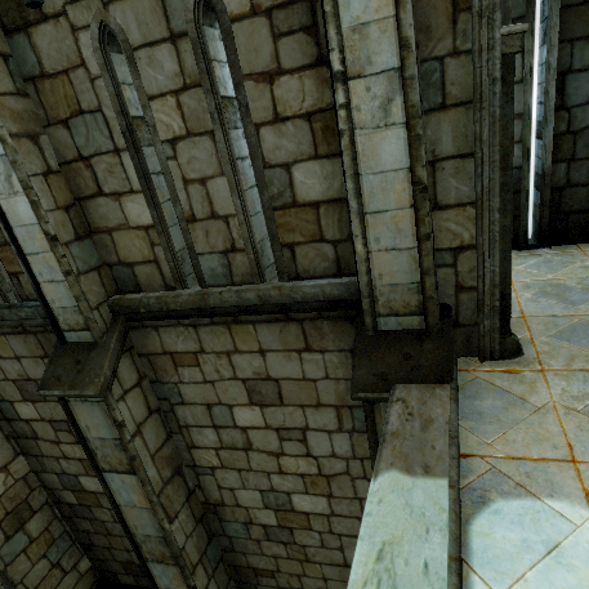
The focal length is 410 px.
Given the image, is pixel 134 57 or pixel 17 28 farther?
pixel 17 28

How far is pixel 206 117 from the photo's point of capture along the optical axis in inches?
155

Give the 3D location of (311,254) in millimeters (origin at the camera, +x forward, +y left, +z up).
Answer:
(4098, -185, 377)

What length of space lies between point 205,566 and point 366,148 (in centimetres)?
635

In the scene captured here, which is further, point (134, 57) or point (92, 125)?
point (92, 125)

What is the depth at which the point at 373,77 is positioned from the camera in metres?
2.99

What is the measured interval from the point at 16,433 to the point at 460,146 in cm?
768

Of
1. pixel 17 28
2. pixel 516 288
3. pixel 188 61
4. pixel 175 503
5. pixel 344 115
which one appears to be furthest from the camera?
pixel 175 503

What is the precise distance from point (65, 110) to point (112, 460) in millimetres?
3944

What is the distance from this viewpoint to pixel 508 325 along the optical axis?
3516 mm

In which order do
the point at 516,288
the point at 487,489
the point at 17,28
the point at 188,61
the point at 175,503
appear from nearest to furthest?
the point at 487,489
the point at 188,61
the point at 17,28
the point at 516,288
the point at 175,503

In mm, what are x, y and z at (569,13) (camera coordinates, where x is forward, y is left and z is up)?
(5057, -3399, 3442)

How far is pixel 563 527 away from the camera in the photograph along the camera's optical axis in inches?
77.8

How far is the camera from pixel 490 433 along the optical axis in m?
2.73

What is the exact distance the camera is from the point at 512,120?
298 cm

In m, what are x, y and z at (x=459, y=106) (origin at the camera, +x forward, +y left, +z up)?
(3.01, -1.21, 1.36)

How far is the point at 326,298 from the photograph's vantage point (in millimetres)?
4018

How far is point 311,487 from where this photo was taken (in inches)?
209

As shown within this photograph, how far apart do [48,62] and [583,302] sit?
583 centimetres

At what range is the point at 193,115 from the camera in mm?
3976

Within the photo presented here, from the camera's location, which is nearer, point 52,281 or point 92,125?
point 92,125

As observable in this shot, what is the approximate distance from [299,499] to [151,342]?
9.41 ft

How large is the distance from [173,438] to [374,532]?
427 cm
